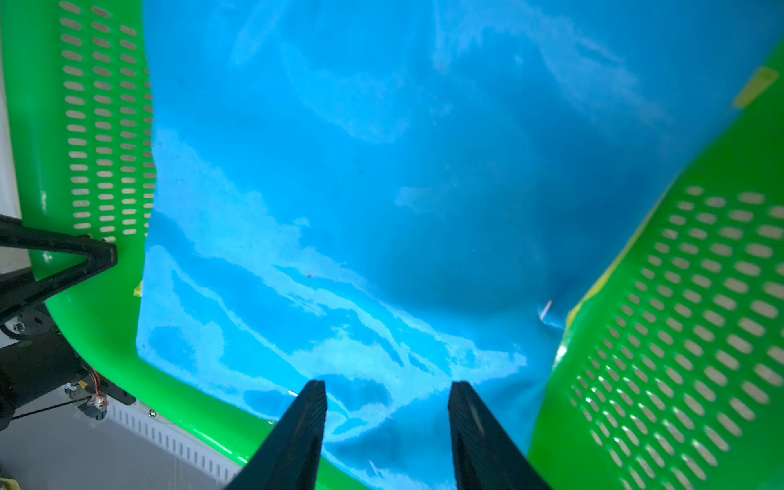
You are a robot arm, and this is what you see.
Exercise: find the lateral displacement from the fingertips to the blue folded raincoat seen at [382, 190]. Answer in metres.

0.003 m to the left

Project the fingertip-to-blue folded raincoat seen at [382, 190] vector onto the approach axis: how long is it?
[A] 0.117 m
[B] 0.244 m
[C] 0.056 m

[C] 0.056 m

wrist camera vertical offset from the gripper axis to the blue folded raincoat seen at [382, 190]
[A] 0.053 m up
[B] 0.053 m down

[A] 0.053 m up

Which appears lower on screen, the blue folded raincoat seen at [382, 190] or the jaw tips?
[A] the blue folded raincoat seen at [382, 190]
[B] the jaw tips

[B] the jaw tips

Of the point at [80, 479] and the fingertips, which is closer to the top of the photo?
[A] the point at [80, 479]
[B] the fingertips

[B] the fingertips

